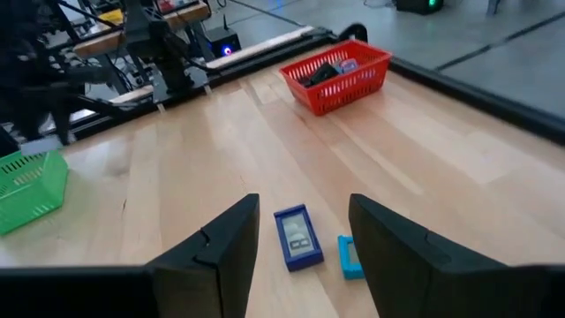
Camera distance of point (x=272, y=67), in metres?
0.649 m
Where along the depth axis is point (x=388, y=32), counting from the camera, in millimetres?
2789 mm
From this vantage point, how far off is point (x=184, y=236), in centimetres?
32.8 cm
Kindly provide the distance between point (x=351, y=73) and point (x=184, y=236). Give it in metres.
0.319 m
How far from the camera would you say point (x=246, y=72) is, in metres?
0.654 m
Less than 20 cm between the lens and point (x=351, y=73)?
no
